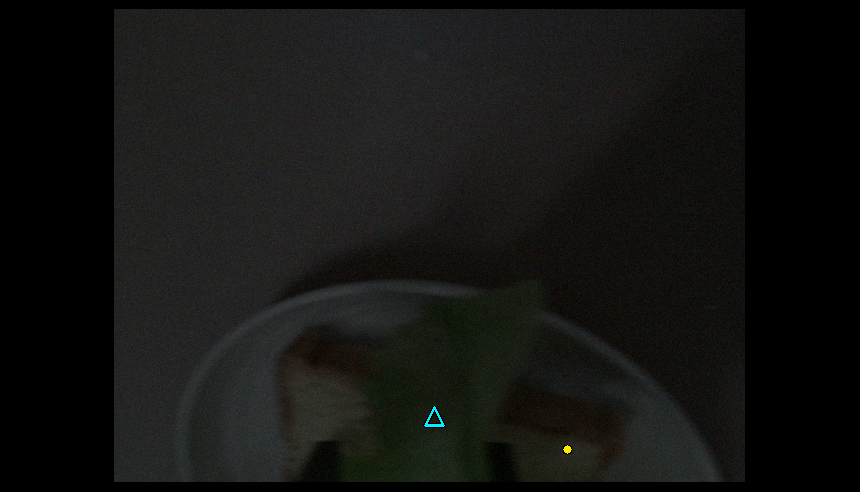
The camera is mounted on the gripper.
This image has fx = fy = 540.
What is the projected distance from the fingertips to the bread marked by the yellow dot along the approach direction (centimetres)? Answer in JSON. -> {"value_cm": 0.6}
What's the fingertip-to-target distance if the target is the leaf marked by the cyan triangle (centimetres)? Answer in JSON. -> {"value_cm": 1.9}
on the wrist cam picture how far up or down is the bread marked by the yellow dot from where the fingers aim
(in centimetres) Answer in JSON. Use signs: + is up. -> {"up_cm": 0.5}
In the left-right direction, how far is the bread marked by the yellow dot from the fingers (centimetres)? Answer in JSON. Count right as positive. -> {"right_cm": 4.8}
